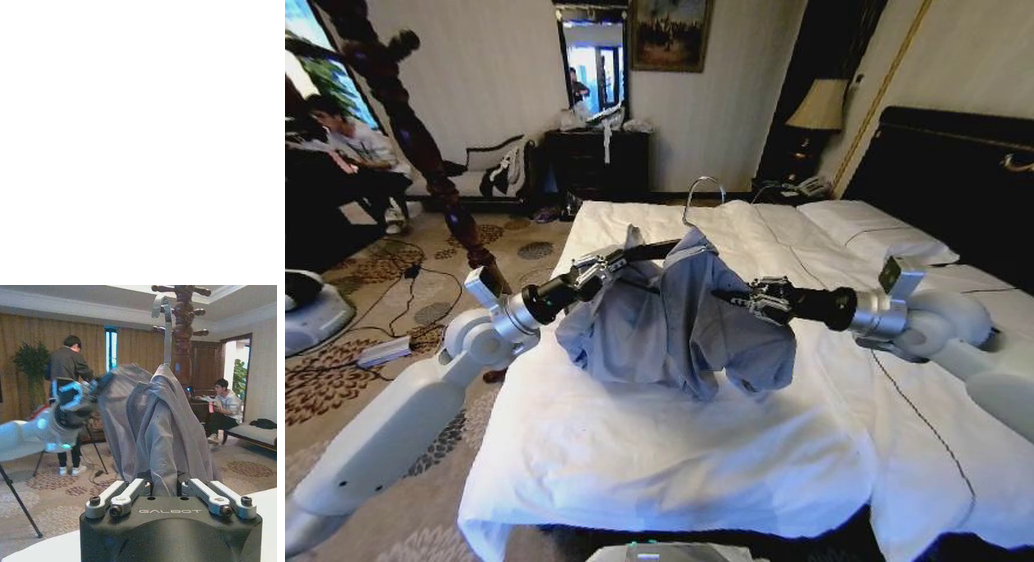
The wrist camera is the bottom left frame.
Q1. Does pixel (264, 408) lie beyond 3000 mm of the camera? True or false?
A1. true

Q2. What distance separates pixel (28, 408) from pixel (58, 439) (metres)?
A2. 4.485 m

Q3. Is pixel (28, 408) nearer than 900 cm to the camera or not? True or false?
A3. true

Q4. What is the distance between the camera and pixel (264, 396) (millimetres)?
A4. 4064 mm

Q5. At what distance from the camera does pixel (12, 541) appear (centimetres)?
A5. 162.4 cm

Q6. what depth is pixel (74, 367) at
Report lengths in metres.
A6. 2.672 m

